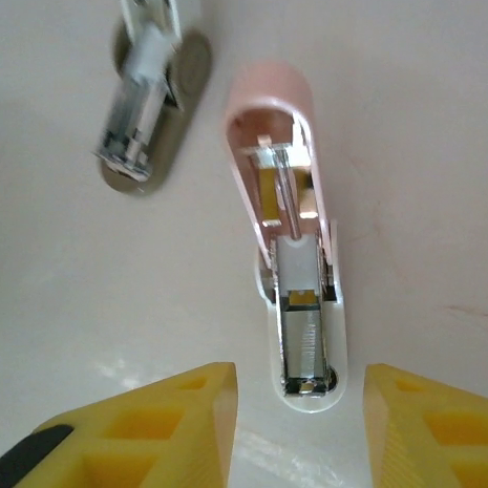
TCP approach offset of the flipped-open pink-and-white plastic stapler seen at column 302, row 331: 3.9 centimetres
